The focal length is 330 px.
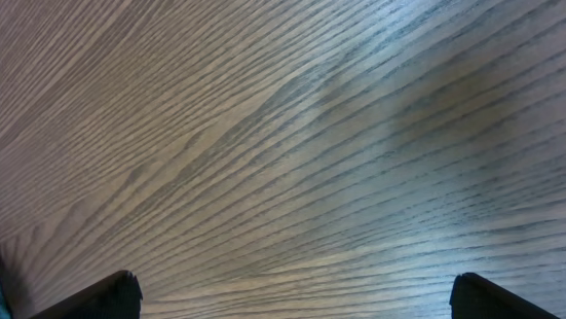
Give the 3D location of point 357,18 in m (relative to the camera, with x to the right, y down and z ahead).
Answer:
(0.041, -0.076, 0.180)

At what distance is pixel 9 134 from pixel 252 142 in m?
0.268

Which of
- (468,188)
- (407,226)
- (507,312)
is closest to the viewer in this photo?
(507,312)

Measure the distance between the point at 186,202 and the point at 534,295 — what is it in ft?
0.808

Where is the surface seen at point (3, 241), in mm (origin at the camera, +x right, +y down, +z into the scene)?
(-336, 99, 408)

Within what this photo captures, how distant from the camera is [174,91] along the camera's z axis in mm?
242

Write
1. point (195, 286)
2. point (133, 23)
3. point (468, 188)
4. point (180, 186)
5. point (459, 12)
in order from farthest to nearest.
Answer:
1. point (195, 286)
2. point (180, 186)
3. point (133, 23)
4. point (468, 188)
5. point (459, 12)

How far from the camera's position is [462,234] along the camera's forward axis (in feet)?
0.637

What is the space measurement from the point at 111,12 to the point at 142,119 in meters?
0.077

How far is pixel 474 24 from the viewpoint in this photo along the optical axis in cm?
16.0

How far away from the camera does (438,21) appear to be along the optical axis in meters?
0.166

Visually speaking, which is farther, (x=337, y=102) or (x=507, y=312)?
(x=337, y=102)

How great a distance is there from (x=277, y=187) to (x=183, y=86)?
0.318 feet

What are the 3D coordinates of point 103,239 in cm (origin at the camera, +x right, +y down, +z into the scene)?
(-17.7, 7.8, 33.1)

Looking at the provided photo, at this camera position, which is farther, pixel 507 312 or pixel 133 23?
pixel 133 23

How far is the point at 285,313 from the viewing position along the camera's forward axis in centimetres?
27.0

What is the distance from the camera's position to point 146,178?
0.921 ft

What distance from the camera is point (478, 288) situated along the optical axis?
0.261 ft

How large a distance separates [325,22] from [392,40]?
3.9cm

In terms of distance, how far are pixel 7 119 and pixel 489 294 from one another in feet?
1.336

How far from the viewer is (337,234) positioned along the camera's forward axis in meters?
0.227

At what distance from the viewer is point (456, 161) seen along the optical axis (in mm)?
183

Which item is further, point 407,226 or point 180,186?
point 180,186
